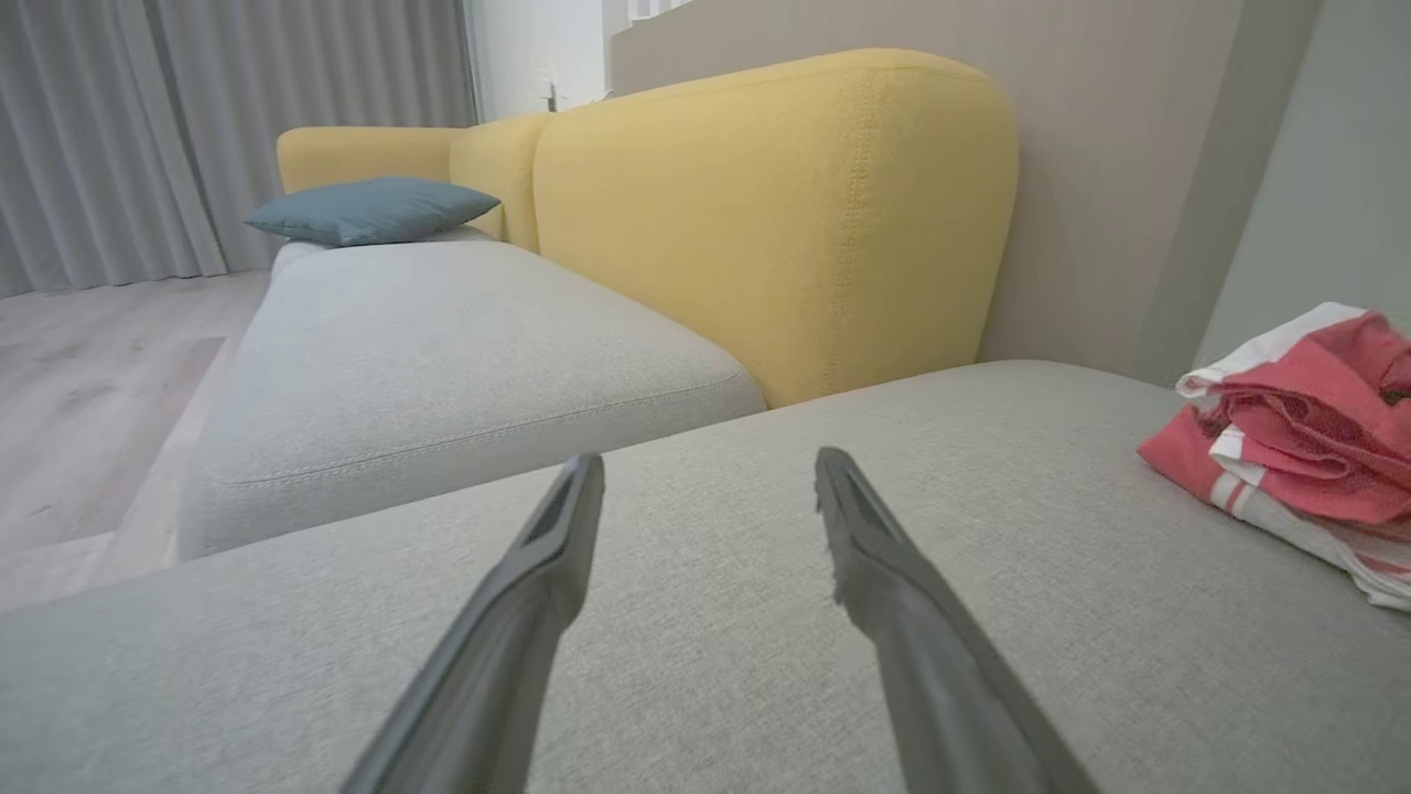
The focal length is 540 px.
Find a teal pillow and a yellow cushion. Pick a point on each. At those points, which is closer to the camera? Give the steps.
Teal pillow: at (389, 207), depth: about 134.1 cm
Yellow cushion: at (776, 196), depth: about 61.2 cm
Depths: 61.2 < 134.1
Answer: yellow cushion
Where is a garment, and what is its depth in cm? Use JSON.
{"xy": [1285, 448], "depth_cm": 26.2}
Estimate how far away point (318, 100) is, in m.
2.69
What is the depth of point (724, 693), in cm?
18.7
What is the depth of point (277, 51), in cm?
252.8
